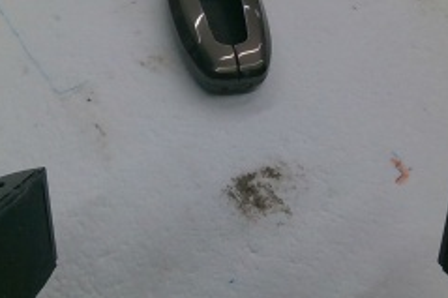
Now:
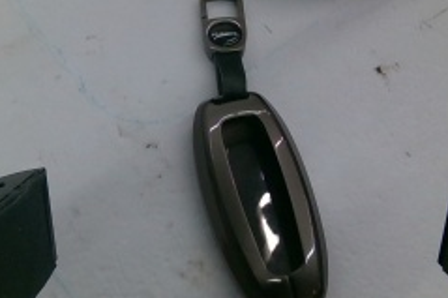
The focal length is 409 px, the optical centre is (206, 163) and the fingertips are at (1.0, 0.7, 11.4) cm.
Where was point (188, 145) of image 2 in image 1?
out of view
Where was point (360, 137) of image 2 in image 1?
out of view
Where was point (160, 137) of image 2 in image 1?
out of view
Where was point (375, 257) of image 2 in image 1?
[317, 68]
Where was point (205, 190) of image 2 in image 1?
[173, 10]
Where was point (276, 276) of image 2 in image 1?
[223, 50]
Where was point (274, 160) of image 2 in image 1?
out of view
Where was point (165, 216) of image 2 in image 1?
[135, 27]
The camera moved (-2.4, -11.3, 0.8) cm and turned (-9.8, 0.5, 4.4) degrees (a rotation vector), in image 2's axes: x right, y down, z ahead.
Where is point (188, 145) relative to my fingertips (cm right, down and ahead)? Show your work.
In image 1: out of view, so can't triangulate
Depth ≈ 17.7 cm
Right of the camera = (x - centre x) * depth / focal length = (188 - 206) * 17.7 / 409 = -0.8 cm
Down from the camera = (y - centre y) * depth / focal length = (145 - 163) * 17.7 / 409 = -0.8 cm
From the fingertips = (right, down, depth) - fingertips = (-0.8, -0.8, 17.7) - (1.0, 0.7, 11.4) = (-1.8, -1.5, 6.3) cm
Between the fingers? no
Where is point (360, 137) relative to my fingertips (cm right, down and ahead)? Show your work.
In image 1: out of view, so can't triangulate
Depth ≈ 18.1 cm
Right of the camera = (x - centre x) * depth / focal length = (360 - 206) * 18.1 / 409 = 6.8 cm
Down from the camera = (y - centre y) * depth / focal length = (137 - 163) * 18.1 / 409 = -1.2 cm
From the fingertips = (right, down, depth) - fingertips = (6.8, -1.2, 18.1) - (1.0, 0.7, 11.4) = (5.8, -1.9, 6.7) cm
Between the fingers? no
